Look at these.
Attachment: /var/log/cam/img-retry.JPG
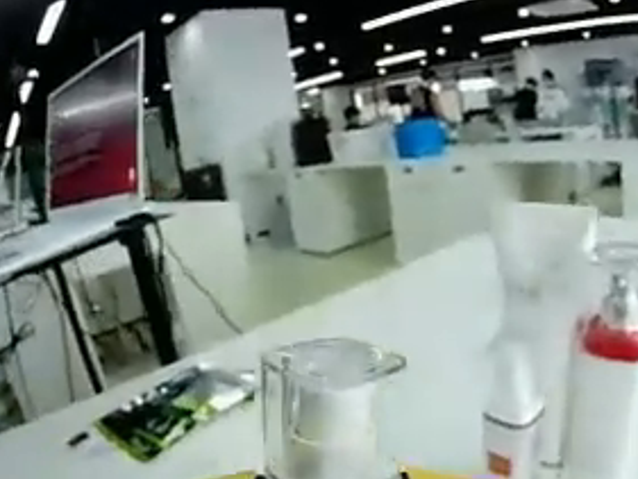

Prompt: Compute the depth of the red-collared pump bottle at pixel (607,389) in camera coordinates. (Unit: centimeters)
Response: Approximately 19 cm

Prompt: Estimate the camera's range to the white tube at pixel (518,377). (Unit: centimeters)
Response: Approximately 22 cm

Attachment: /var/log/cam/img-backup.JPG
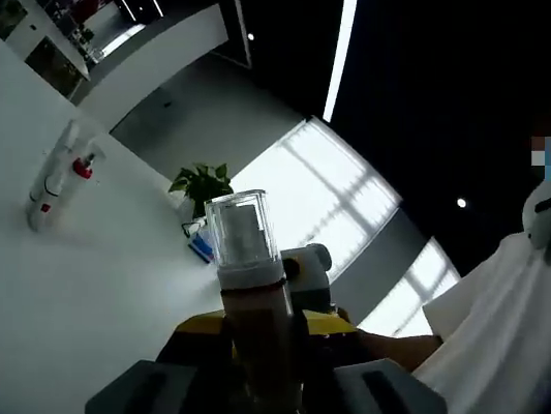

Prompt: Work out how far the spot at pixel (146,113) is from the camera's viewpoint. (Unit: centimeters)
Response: Approximately 284 cm

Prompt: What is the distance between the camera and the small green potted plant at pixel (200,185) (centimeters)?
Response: Approximately 110 cm

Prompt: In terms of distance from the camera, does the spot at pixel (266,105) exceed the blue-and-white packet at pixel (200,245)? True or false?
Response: True

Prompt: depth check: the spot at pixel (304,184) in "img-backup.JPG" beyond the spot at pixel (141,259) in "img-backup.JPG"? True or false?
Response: True

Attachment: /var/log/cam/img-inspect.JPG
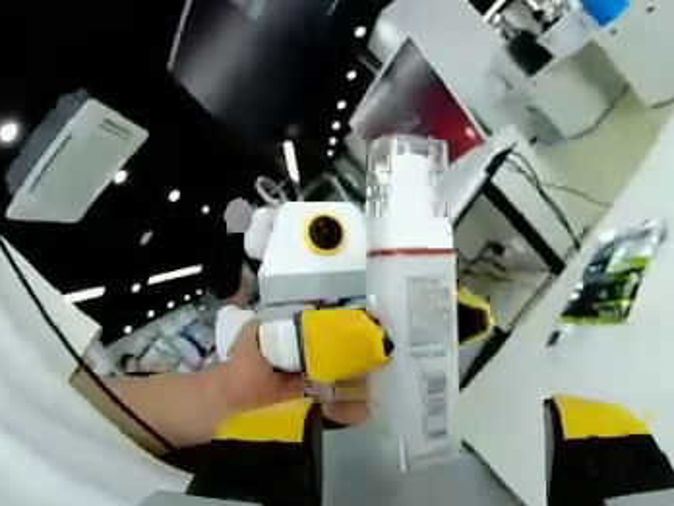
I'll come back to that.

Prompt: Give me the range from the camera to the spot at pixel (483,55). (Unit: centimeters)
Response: Approximately 386 cm

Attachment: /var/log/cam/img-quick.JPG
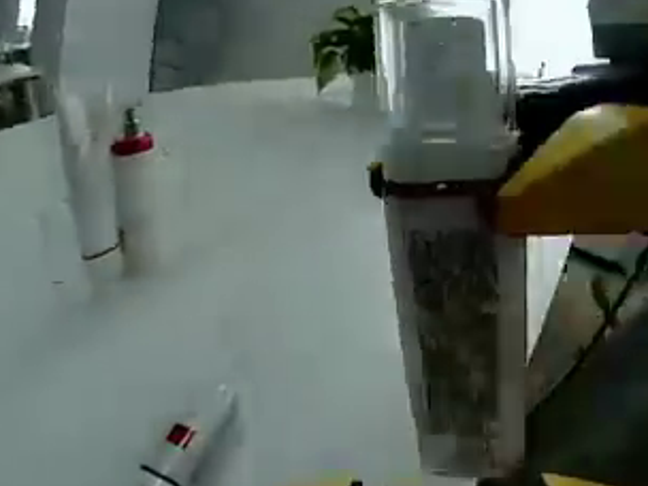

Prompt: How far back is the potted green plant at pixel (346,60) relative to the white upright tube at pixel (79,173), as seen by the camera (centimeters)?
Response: Approximately 79 cm

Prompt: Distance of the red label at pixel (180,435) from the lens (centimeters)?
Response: Approximately 23 cm

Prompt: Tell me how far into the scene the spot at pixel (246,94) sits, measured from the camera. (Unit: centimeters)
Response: Approximately 128 cm

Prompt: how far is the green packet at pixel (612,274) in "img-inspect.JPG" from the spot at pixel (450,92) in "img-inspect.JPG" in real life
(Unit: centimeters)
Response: Approximately 37 cm

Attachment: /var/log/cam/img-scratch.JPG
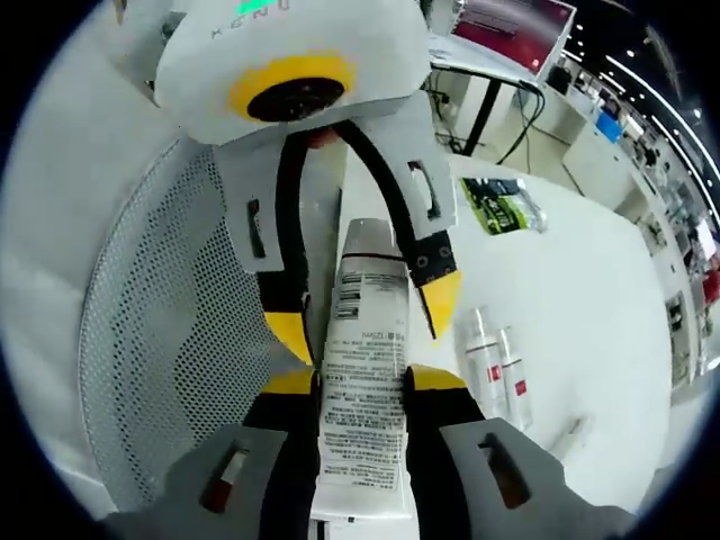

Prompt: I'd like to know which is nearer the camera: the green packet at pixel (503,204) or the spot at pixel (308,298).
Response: The spot at pixel (308,298)

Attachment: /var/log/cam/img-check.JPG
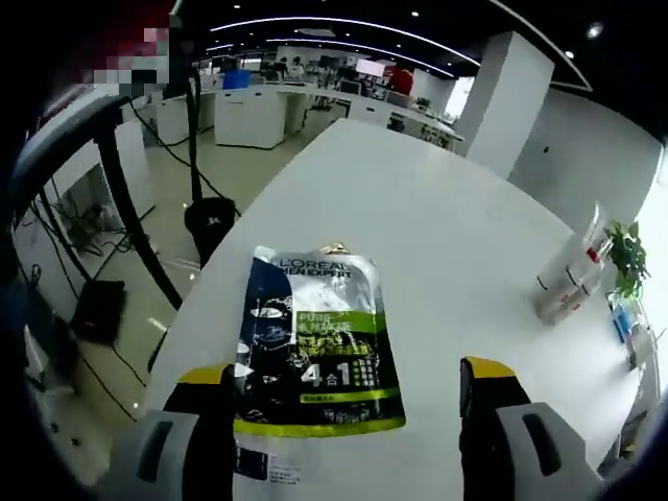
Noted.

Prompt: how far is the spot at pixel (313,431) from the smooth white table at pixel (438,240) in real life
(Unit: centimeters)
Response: Approximately 27 cm

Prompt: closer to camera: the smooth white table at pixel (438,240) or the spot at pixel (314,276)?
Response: The spot at pixel (314,276)

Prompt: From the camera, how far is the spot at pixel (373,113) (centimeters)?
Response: Approximately 170 cm

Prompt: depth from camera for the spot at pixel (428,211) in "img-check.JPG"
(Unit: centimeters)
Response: Approximately 34 cm

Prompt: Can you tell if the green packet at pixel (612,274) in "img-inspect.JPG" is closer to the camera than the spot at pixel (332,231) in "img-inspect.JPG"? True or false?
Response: False

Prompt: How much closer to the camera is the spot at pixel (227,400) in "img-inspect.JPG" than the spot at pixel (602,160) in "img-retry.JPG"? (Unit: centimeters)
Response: 171 cm

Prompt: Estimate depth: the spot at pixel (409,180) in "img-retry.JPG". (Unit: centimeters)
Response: Approximately 296 cm

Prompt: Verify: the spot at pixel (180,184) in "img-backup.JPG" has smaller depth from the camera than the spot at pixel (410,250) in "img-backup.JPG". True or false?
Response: True

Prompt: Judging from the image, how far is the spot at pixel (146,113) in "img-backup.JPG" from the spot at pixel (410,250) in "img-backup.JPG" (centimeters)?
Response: Approximately 450 cm

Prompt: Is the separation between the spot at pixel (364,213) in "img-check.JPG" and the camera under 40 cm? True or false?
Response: True

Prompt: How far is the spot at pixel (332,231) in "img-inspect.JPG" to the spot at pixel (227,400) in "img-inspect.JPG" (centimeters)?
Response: Approximately 15 cm

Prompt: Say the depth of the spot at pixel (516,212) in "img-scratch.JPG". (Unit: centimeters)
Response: Approximately 32 cm

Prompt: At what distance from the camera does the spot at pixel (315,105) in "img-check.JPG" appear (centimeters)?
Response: Approximately 403 cm

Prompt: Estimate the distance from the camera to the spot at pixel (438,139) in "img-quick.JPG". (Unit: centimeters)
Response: Approximately 8 cm

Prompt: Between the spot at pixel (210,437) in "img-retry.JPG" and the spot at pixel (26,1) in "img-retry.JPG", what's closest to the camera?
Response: The spot at pixel (210,437) in "img-retry.JPG"

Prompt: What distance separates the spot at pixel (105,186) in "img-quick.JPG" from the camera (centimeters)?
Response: Approximately 36 cm

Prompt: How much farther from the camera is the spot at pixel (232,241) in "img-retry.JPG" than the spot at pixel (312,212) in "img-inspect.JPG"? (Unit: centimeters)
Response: 189 cm

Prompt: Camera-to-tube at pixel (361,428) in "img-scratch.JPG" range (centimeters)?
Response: Approximately 9 cm

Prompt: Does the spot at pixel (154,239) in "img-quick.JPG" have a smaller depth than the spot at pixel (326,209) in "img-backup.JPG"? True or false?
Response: True

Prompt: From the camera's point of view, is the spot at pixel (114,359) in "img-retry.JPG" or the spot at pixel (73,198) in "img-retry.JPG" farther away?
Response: The spot at pixel (114,359) in "img-retry.JPG"

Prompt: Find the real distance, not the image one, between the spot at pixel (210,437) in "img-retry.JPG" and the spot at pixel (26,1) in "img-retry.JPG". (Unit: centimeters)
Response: Approximately 67 cm

